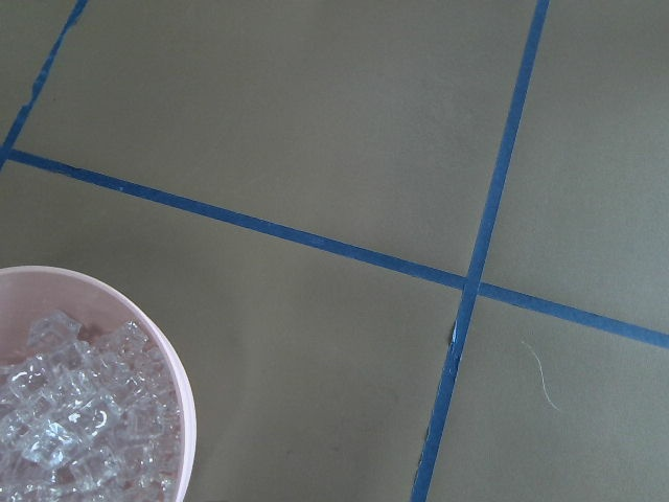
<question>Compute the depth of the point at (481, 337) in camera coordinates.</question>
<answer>Roughly 13.8 in from the viewpoint.</answer>
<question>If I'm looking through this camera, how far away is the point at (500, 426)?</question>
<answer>The depth is 13.2 in.</answer>
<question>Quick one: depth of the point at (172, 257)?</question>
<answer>Roughly 14.9 in from the viewpoint.</answer>
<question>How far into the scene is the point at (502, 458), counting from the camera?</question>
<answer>Roughly 13.0 in.</answer>
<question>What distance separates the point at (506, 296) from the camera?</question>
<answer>Its depth is about 14.0 in.</answer>
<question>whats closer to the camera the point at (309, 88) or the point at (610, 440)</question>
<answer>It's the point at (610, 440).</answer>
